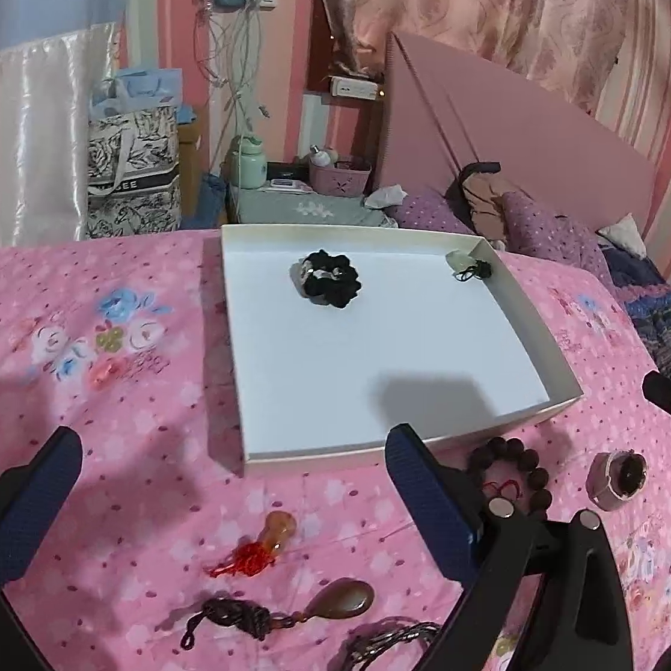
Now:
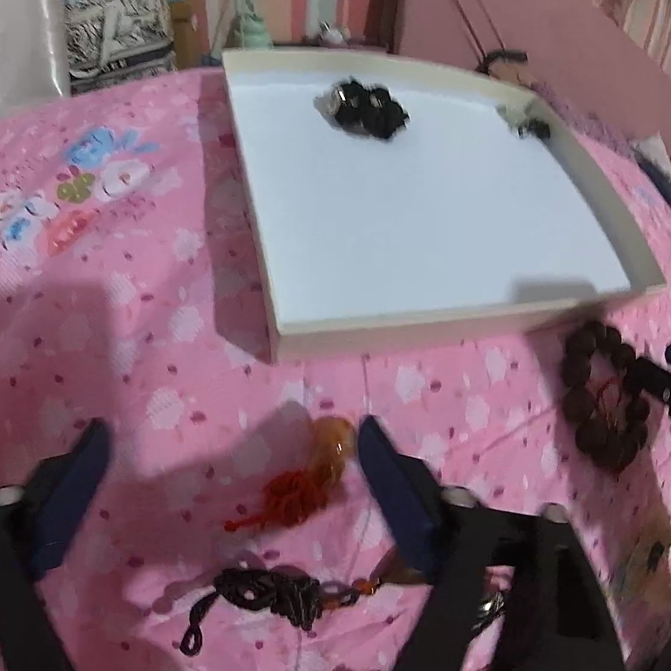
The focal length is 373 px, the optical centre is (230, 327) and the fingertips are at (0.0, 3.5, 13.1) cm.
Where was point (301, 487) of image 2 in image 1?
[258, 552]
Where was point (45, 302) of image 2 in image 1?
[95, 425]
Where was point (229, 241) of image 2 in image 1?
[219, 394]
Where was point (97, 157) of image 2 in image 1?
[124, 314]
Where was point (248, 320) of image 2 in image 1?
[229, 449]
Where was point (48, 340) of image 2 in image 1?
[97, 451]
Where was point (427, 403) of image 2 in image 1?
[346, 504]
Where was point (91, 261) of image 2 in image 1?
[126, 401]
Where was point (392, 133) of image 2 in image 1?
[346, 304]
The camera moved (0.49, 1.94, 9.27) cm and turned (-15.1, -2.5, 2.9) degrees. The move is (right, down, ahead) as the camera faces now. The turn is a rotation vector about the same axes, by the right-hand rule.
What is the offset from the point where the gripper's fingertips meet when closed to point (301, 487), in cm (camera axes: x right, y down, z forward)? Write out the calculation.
Same point in image 1: (258, 552)
Lens distortion: too large to triangulate
Estimated depth: about 12.5 cm
Right of the camera: about 2.5 cm
Down from the camera: about 5.8 cm
Offset = (right, down, depth) - fingertips = (2.5, 5.8, 12.5) - (0.0, 3.5, 13.1) = (2.5, 2.3, -0.6) cm
Between the fingers? no
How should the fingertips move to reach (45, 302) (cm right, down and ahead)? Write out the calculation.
Same point in image 1: (95, 425)
Lens distortion: large, but it mostly cancels out here
Corrected for the turn = (95, 425) rotated by (15.1, 2.5, -2.9) degrees = (120, 330)
Disparity in x = 120 - 45 = 75 px
Pixels from centre = 120 - 230 = -110 px
Depth = (focal length * move right - pixels from centre * move ahead) / disparity = (373 * 0.49 - (-110) * 9.27) / 75 = (182.77 - (-1019.7)) / 75 = 1202.47 / 75 = 16.0 cm
Right of the camera: about -8.7 cm
Down from the camera: about -1.2 cm
Offset = (right, down, depth) - fingertips = (-8.7, -1.2, 16.0) - (0.0, 3.5, 13.1) = (-8.7, -4.7, 2.9) cm
Between the fingers? no
